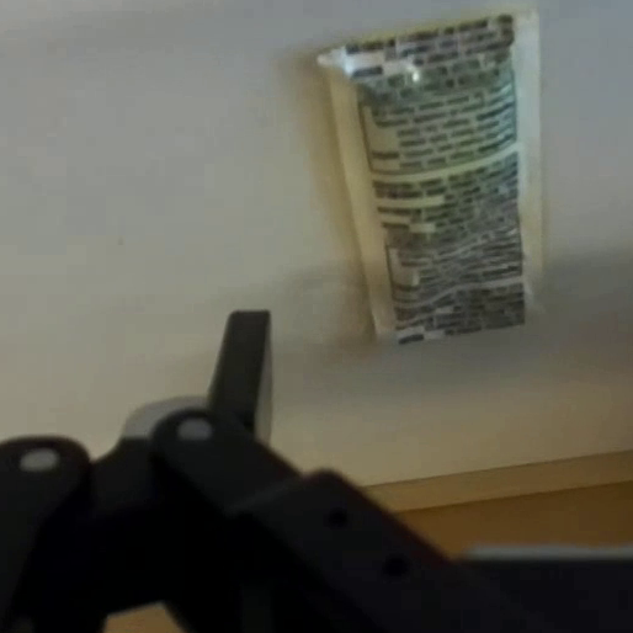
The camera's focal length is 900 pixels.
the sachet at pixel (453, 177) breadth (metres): 0.036
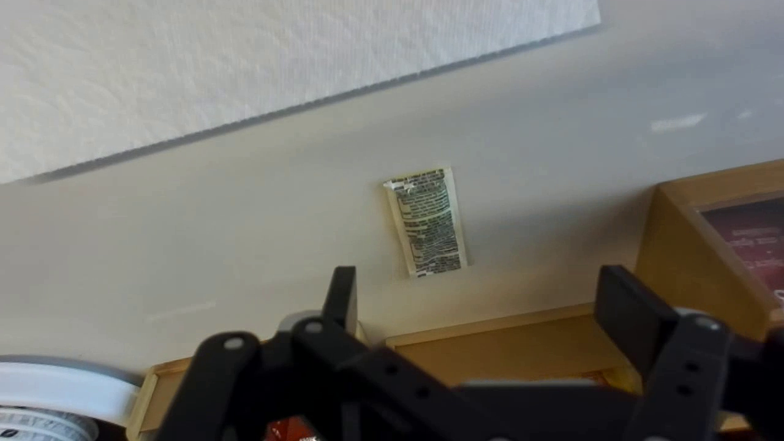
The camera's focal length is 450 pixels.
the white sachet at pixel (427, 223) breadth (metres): 0.036
